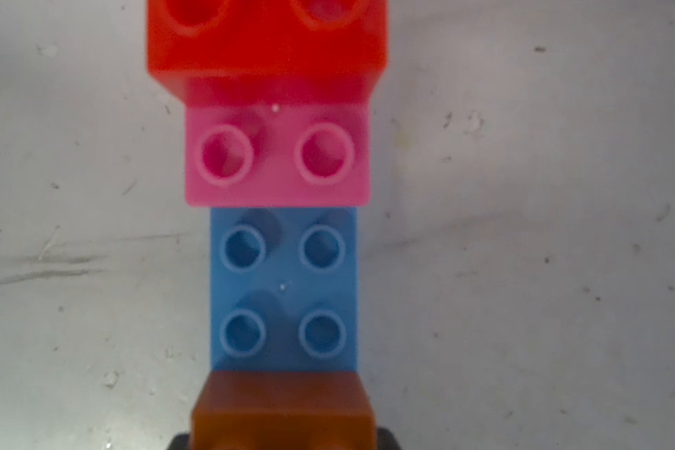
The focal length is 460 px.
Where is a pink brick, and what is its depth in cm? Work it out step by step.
Location: (288, 156)
Edges: (186, 155), (368, 154)
Span in pixels = √((368 − 186)² + (155 − 154)²) = 182 px
Real span ≈ 3.3 cm
Depth = focal length × real span ÷ span in pixels = 460 × 3.3 ÷ 182 = 8.3 cm
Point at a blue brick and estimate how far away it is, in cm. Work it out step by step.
Location: (283, 288)
Edges: (210, 289), (357, 289)
Span in pixels = 357 − 210 = 147 px
Real span ≈ 3.0 cm
Depth = focal length × real span ÷ span in pixels = 460 × 3.0 ÷ 147 = 9.4 cm
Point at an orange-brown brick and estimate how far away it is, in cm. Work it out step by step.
Location: (283, 431)
Edges: (191, 440), (376, 441)
Span in pixels = √((376 − 191)² + (441 − 440)²) = 185 px
Real span ≈ 3.1 cm
Depth = focal length × real span ÷ span in pixels = 460 × 3.1 ÷ 185 = 7.7 cm
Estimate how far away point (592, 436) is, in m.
0.11
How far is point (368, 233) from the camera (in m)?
0.12
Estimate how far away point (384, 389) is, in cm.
11.5
